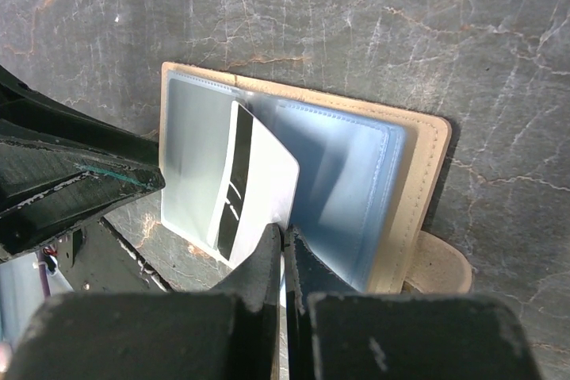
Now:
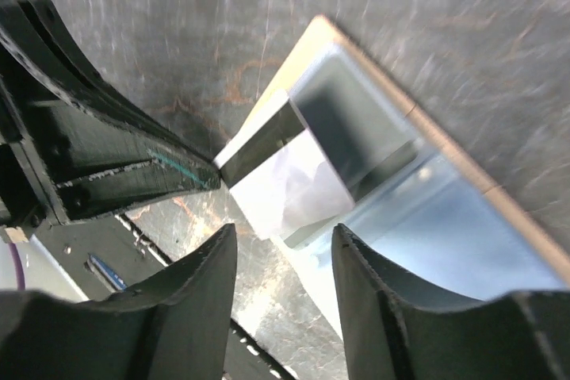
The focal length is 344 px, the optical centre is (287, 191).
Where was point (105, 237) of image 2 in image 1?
[116, 270]
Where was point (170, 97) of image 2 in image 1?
[155, 120]
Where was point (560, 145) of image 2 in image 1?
[541, 87]
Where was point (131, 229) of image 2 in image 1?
[137, 259]
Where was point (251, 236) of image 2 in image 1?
hidden
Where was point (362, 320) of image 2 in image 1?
on the gripper
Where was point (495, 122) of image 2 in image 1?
[460, 76]
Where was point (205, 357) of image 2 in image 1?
on the gripper
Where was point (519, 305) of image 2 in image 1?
on the gripper
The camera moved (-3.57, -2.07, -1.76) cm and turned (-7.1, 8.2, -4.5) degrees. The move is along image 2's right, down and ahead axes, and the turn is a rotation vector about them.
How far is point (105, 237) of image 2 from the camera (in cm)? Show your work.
In image 1: (116, 270)
Lens distortion: small
Without the rotation = (116, 270) rotated by (7.1, -8.2, 4.5) degrees = (49, 215)
Shift in x = 49 - 105 = -56 px
Pixels from centre = 49 - 287 = -238 px
Depth = (focal length × move right - pixels from centre × move ahead) / shift = (344 × (-3.57) - (-238) × (-1.76)) / (-56) = (-1228.08 - 418.88) / (-56) = -1646.96 / (-56) = 29.4 cm
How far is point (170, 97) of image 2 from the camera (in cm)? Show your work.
In image 1: (155, 120)
Lens distortion: small
Without the rotation = (155, 120) rotated by (7.1, -8.2, 4.5) degrees = (97, 54)
Shift in x = 97 - 170 = -73 px
Pixels from centre = 97 - 287 = -190 px
Depth = (focal length × move right - pixels from centre × move ahead) / shift = (344 × (-3.57) - (-190) × (-1.76)) / (-73) = (-1228.08 - 334.4) / (-73) = -1562.48 / (-73) = 21.4 cm
